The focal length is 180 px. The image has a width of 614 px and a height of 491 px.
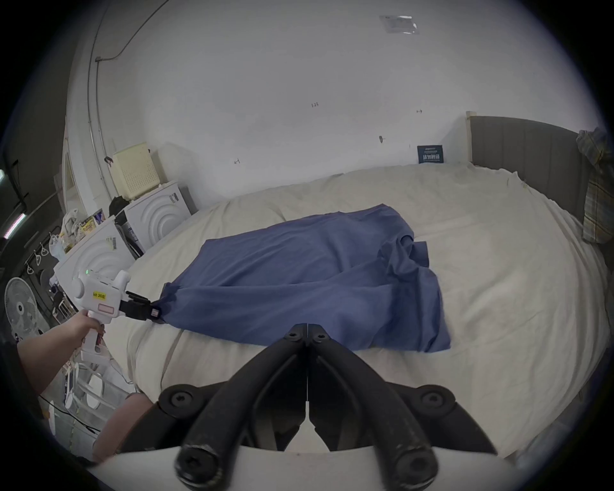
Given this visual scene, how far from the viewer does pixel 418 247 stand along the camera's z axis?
10.56 inches

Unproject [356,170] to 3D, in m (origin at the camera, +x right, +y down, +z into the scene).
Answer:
(0.285, -0.435, 0.974)

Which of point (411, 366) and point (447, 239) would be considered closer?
point (411, 366)

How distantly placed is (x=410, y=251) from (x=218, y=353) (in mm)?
356

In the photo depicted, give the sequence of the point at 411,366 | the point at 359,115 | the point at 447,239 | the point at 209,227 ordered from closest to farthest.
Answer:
1. the point at 411,366
2. the point at 447,239
3. the point at 209,227
4. the point at 359,115

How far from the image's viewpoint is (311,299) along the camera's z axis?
255mm

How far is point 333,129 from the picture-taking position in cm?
93.0

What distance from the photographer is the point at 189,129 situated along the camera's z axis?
1.064 meters

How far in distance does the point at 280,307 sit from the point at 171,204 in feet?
4.798

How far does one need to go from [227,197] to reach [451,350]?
1.547 m

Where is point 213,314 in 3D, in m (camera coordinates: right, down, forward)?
(-0.162, 0.119, 0.276)

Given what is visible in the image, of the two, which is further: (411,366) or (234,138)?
(234,138)

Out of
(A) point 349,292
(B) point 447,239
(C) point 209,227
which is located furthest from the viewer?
(C) point 209,227

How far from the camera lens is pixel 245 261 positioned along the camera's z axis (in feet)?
1.420

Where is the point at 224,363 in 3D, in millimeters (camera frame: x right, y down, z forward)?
(-126, 182, 224)

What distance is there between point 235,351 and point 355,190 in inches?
25.56

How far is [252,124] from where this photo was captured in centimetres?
99.1

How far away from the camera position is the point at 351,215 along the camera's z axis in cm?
47.0

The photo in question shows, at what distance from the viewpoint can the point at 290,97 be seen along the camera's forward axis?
85.4cm

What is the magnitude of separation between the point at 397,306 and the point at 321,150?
1.047 metres

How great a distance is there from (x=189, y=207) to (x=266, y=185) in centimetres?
90.8

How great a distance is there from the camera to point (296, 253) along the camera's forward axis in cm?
40.5

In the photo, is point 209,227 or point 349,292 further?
point 209,227
